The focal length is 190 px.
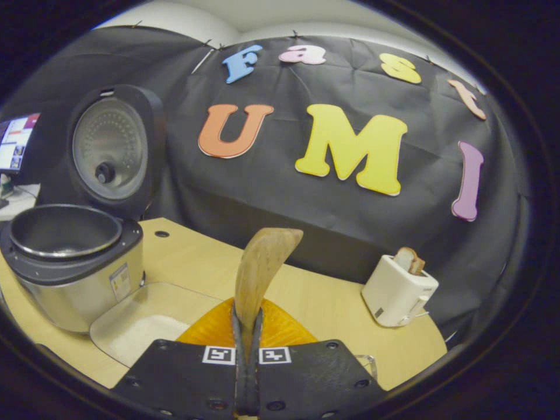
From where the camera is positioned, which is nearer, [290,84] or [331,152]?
[331,152]

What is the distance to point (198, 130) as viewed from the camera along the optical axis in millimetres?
827

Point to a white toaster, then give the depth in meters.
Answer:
(399, 289), 0.346 meters

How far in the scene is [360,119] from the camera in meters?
0.559

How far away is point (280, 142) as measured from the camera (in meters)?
0.680

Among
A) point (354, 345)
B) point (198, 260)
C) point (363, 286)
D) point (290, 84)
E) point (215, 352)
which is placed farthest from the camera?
point (290, 84)

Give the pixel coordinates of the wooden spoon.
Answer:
(261, 268)

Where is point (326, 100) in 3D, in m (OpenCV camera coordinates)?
(0.200, -0.478, 0.611)

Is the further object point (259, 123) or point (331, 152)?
point (259, 123)

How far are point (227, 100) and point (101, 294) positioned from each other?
100.3cm

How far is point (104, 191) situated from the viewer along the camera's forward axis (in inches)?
9.22

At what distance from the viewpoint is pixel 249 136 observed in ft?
2.403

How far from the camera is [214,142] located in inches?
31.09

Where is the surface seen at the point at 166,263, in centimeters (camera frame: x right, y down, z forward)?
(-29.9, 15.9, 42.9)

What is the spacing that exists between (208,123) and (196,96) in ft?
0.993

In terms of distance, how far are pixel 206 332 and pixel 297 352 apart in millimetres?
51

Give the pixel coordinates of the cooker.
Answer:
(73, 262)

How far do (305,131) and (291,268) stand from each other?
21.47 inches

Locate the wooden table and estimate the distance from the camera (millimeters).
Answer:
[200, 262], 495 millimeters

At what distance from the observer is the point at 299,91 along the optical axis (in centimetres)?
66.1

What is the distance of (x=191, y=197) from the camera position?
80.6 cm
